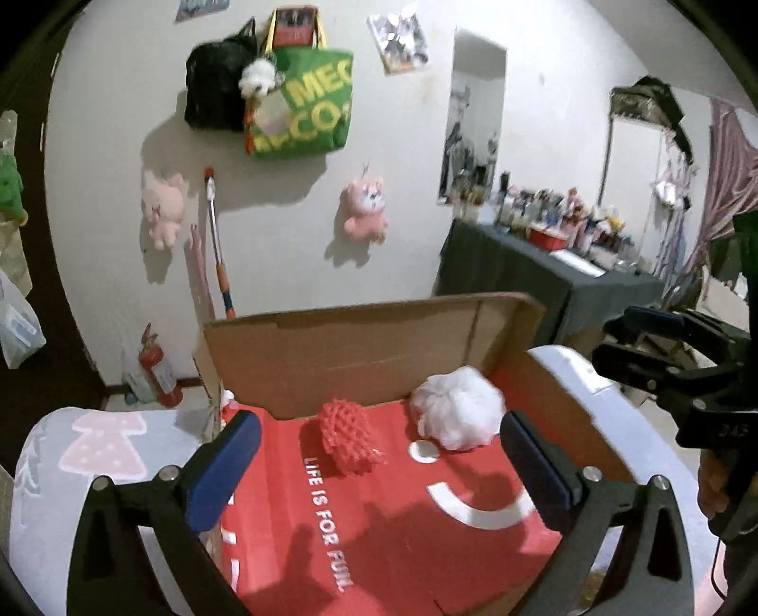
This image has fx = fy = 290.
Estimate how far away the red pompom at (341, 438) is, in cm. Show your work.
Actual span ≈ 4.6 cm
Edges: (323, 446), (370, 428)
Span in pixels = √((370 − 323)² + (446 − 428)²) = 50 px
Depth = focal length × actual span / span in pixels = 290 × 4.6 / 50 = 26.7 cm
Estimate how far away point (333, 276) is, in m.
1.197
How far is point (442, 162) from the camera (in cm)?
105.1
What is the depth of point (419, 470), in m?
0.272
